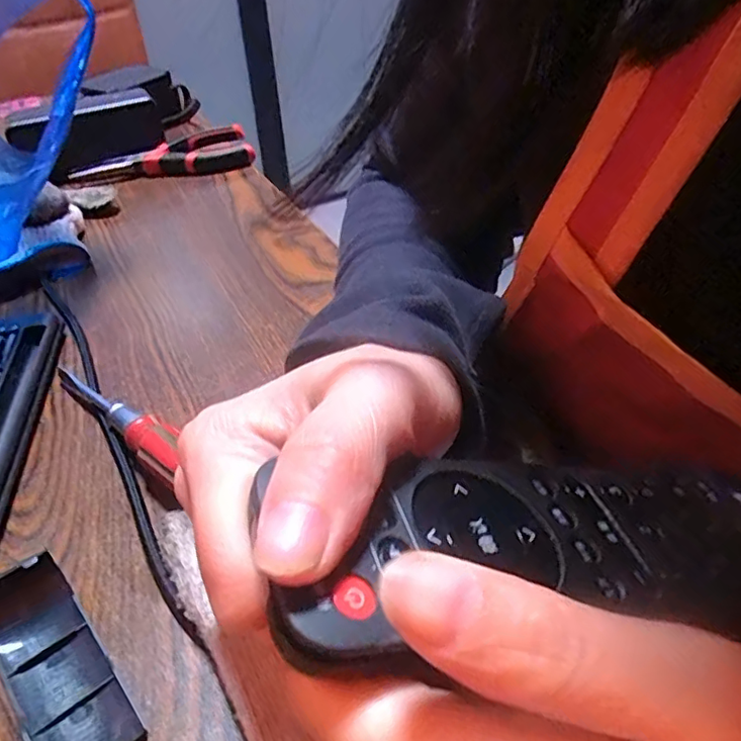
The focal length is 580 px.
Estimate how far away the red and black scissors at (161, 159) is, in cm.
50.7
